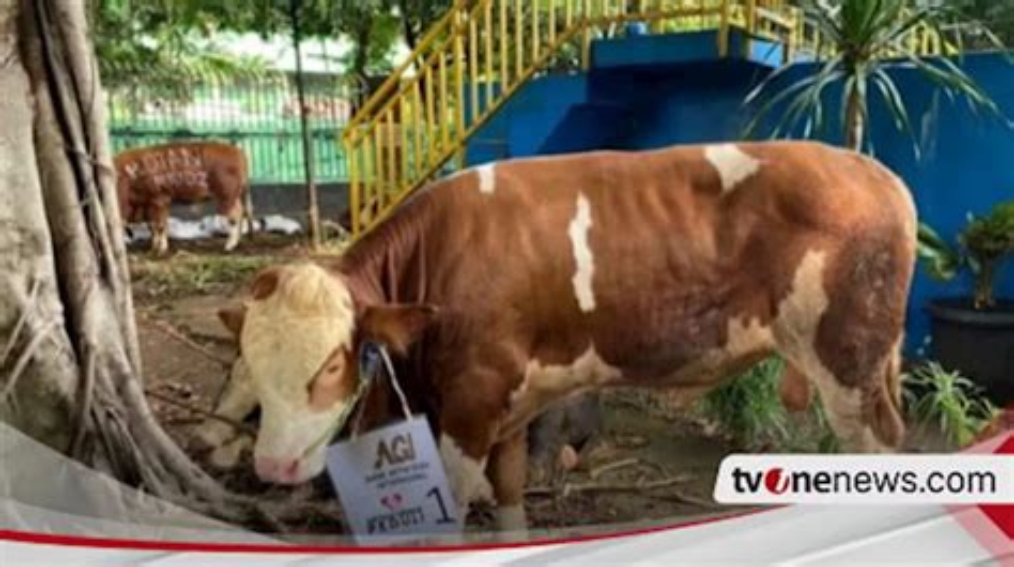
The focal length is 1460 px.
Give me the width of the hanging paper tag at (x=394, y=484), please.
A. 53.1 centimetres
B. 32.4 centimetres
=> B.
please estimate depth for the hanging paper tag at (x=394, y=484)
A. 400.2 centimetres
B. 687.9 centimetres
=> A.
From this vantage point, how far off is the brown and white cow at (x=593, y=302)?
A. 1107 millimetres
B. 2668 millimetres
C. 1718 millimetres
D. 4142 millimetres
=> D.
